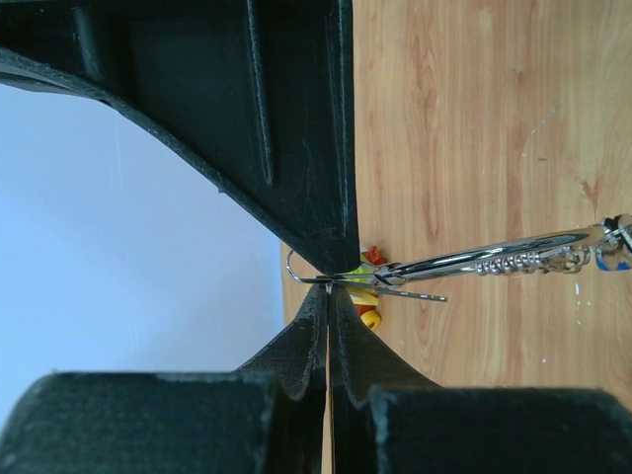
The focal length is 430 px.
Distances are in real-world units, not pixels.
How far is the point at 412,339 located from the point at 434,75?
28.3 cm

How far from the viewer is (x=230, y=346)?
724 millimetres

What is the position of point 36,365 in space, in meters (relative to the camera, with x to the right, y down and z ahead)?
(-0.375, 0.173, 0.581)

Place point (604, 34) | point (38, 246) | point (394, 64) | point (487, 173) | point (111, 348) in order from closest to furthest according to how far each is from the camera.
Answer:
point (604, 34) → point (487, 173) → point (394, 64) → point (38, 246) → point (111, 348)

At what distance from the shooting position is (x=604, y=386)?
309mm

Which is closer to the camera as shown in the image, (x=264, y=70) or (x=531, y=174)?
(x=264, y=70)

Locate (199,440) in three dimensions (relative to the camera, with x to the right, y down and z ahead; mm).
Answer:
(-8, 15, 31)

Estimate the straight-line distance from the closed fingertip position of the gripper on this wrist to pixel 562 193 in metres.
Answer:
0.26

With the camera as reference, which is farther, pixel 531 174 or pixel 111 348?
pixel 111 348

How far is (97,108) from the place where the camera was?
0.60 metres

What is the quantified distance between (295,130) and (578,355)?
12.55 inches

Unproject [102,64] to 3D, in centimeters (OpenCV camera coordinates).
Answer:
(-5.0, -4.1, 10.2)

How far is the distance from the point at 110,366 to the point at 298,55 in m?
0.64

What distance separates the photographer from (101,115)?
0.60 metres

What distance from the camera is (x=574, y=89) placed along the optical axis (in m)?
0.31

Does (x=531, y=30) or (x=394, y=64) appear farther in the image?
(x=394, y=64)

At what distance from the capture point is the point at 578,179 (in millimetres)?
312

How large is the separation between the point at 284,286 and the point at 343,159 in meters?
0.63

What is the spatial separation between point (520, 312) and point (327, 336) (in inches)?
12.57

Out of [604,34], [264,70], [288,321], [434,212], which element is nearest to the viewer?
[264,70]

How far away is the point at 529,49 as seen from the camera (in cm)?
33.5

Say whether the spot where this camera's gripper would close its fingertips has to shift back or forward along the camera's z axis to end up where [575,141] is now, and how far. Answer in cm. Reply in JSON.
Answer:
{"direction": "forward", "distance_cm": 16.3}

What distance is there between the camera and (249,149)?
0.12 m

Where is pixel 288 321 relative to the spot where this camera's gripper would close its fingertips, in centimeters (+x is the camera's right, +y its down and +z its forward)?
(-5.1, 12.8, 59.4)

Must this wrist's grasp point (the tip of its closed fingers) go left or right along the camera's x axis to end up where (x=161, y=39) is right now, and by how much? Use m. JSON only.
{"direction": "left", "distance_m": 0.043}

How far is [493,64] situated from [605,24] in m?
0.09

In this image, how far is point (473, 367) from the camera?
411 millimetres
